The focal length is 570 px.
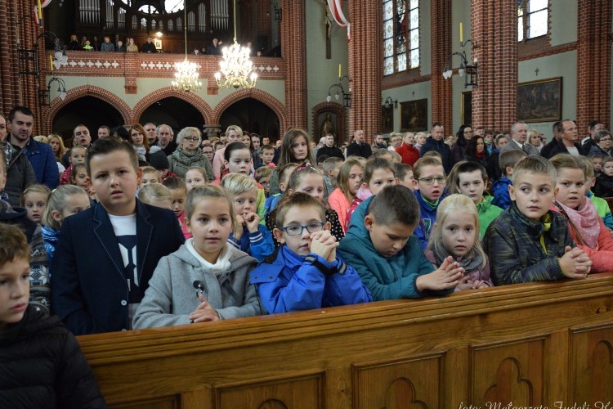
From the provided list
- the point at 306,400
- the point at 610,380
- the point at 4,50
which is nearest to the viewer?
the point at 306,400

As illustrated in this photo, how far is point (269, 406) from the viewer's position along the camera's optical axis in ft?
6.58

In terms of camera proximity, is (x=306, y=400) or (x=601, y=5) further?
(x=601, y=5)

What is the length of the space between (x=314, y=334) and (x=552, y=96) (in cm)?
1584

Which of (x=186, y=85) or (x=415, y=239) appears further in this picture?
(x=186, y=85)

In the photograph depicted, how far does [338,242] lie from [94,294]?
1.05 metres

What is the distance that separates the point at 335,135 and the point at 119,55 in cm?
878

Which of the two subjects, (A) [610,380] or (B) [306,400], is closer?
(B) [306,400]

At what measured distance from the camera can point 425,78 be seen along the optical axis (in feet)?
67.3

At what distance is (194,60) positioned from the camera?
20981mm

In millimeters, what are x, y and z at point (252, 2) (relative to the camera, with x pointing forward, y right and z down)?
(26199, -2465, -9310)

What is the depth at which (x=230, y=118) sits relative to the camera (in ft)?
86.6

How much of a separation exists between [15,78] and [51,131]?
12653 mm

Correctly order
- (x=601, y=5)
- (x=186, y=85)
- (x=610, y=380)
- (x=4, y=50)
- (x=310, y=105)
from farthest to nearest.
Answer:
(x=310, y=105)
(x=186, y=85)
(x=601, y=5)
(x=4, y=50)
(x=610, y=380)

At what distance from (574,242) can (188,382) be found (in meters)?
2.14

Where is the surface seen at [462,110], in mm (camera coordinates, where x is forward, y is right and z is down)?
(18893, 5142, -3119)

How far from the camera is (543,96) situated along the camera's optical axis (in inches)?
637

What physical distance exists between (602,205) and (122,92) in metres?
18.7

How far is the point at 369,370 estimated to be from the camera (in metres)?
2.11

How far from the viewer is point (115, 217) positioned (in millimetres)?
2535

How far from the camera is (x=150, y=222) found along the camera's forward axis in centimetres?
256

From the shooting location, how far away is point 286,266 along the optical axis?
2.42m

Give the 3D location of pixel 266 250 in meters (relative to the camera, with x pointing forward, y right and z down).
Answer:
(3.58, -0.25, 0.29)
